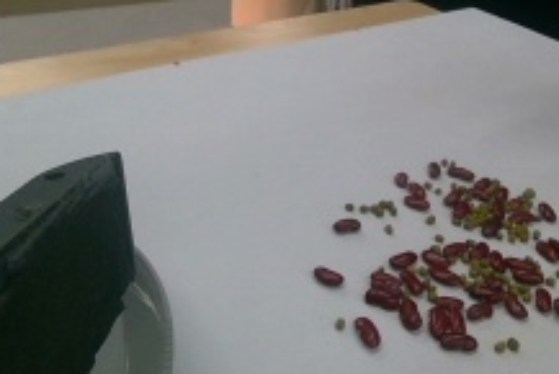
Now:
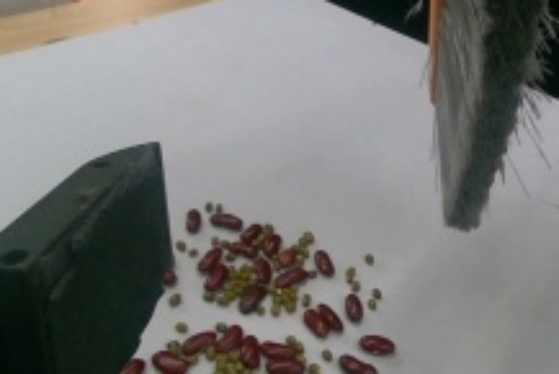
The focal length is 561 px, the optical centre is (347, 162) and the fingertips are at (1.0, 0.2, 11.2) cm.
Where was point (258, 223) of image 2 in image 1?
[487, 177]
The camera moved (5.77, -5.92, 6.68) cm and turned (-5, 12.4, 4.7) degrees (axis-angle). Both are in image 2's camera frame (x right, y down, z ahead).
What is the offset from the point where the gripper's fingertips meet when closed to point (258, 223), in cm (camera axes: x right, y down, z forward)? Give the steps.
In image 1: (487, 177)
Lens distortion: small
With the camera's turn undone = (487, 177) rotated by (5, -12.4, -4.7) degrees = (362, 122)
Disparity in x = 362 - 258 = 104 px
Pixels from centre = 362 - 347 = 15 px
Depth = (focal length * move right - pixels from centre * move ahead) / disparity = (561 * 5.77 - 15 * 6.68) / 104 = (3236.97 - 100.2) / 104 = 3136.77 / 104 = 30.2 cm
Right of the camera = (x - centre x) * depth / focal length = (258 - 347) * 30.2 / 561 = -4.8 cm
Down from the camera = (y - centre y) * depth / focal length = (223 - 162) * 30.2 / 561 = 3.3 cm
Offset = (right, down, depth) - fingertips = (-4.8, 3.3, 30.2) - (1.0, 0.2, 11.2) = (-5.8, 3.1, 19.0) cm
Between the fingers? no
